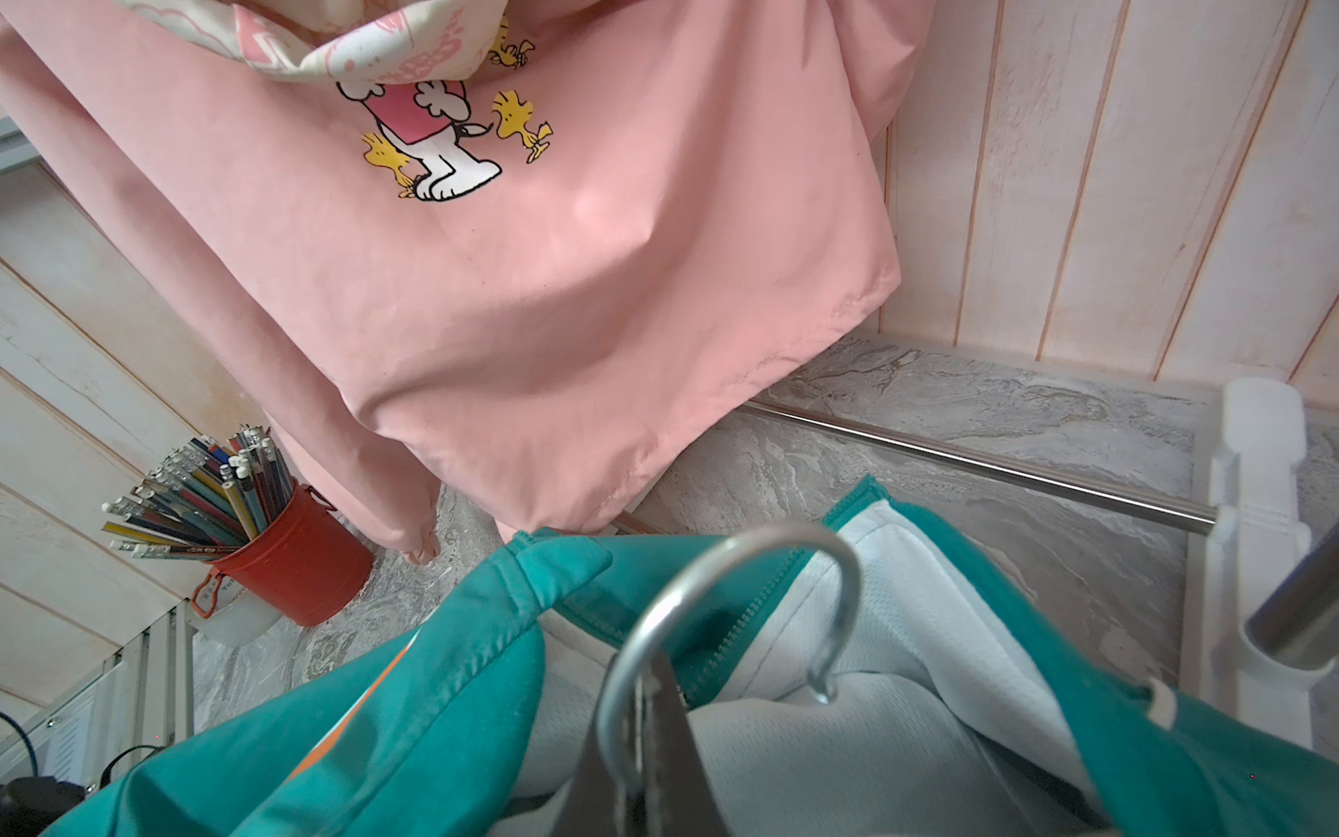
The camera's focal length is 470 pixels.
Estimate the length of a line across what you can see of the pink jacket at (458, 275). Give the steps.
True size ≈ 42.9 cm
Edge pixels: (145, 275), (898, 275)
Size in the image = 898 - 145 = 753 px
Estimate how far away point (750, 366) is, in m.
0.337
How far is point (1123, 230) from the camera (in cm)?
34.9
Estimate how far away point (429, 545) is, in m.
0.378
